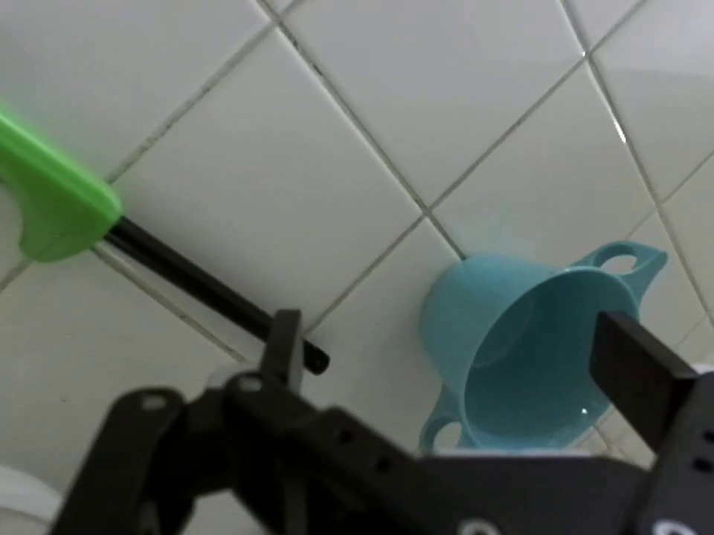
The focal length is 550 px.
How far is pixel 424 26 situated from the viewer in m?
0.234

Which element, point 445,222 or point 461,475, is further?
point 445,222

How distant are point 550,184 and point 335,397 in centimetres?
16.1

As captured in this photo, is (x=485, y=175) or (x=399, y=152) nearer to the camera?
(x=399, y=152)

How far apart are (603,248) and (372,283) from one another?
11.3 centimetres

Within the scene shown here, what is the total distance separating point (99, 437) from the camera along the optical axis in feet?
0.321

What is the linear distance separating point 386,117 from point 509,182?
8.0cm

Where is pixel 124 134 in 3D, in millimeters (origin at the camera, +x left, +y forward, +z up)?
(87, 203, 50)

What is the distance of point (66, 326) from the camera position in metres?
0.219

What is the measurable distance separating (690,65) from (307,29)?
21.7 cm

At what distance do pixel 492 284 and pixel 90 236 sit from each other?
6.54 inches

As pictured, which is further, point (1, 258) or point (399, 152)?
point (399, 152)

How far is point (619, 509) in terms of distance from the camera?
0.084m

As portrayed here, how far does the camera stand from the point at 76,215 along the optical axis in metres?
0.188

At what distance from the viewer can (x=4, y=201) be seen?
196mm

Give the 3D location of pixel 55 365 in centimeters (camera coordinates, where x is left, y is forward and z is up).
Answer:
(12.5, 22.3, -4.0)

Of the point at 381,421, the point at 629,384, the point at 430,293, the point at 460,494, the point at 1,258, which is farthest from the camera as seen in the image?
the point at 381,421

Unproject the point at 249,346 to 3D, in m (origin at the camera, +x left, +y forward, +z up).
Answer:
(0.050, 0.255, -0.037)

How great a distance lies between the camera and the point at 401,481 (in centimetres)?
8.0

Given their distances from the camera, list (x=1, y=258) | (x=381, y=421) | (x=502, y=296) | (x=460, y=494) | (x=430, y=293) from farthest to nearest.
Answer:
(x=381, y=421)
(x=430, y=293)
(x=502, y=296)
(x=1, y=258)
(x=460, y=494)

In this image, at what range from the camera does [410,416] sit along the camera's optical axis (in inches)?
12.28

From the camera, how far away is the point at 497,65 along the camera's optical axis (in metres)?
0.254

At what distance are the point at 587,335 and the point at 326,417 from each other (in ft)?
0.709
